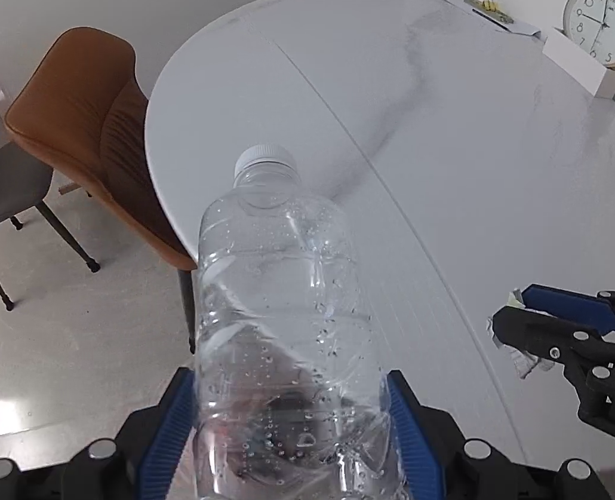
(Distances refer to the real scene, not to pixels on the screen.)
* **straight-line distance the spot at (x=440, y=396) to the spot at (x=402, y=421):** 0.208 meters.
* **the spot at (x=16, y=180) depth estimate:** 0.874 meters.
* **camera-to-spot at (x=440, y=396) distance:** 0.273 meters.
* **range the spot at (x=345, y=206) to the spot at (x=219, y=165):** 0.155 meters.
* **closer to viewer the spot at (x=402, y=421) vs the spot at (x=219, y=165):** The spot at (x=402, y=421).
